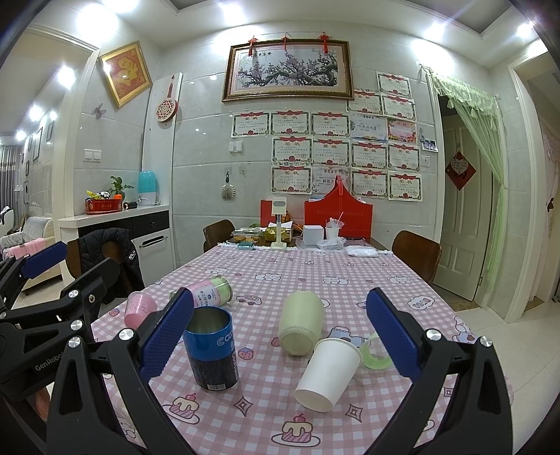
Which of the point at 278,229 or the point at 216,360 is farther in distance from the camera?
the point at 278,229

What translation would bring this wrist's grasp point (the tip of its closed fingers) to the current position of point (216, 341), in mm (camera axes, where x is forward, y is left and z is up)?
(85, 72, -91)

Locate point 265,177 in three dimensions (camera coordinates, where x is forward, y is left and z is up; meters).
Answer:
(1.483, 0.093, 0.353)

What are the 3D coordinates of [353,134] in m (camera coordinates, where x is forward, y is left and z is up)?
(1.343, -0.515, 0.656)

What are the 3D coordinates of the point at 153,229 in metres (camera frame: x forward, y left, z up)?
(1.419, 0.937, -0.006)

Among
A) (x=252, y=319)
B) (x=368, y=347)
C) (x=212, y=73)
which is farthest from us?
(x=212, y=73)

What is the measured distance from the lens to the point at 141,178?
143.9 centimetres

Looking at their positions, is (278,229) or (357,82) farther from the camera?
(357,82)

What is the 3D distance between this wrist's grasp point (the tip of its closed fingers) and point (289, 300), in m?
0.275

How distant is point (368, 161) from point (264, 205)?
2.558ft

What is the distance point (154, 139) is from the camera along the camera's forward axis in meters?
1.528

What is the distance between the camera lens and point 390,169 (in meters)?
1.342

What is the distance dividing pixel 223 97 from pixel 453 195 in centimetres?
248.0

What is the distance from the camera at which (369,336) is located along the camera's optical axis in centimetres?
35.9

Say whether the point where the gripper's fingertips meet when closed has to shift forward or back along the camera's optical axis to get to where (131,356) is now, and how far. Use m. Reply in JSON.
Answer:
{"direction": "back", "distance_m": 0.076}

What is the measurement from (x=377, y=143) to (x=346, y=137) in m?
0.230

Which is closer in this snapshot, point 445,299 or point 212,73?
point 212,73

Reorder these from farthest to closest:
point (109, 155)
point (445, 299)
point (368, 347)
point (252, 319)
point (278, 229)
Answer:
1. point (445, 299)
2. point (109, 155)
3. point (278, 229)
4. point (252, 319)
5. point (368, 347)

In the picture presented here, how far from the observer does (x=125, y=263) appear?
952 millimetres

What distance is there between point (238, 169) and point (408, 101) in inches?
55.93

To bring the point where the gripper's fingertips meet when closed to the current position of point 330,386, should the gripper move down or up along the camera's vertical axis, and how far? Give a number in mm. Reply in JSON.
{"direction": "down", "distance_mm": 148}

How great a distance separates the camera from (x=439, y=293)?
6.138 ft

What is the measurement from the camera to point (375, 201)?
139.5 centimetres

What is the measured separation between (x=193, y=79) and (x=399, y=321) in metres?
2.051

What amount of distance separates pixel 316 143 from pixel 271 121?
35.7cm

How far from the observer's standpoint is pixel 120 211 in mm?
1140

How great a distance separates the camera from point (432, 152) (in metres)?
1.261
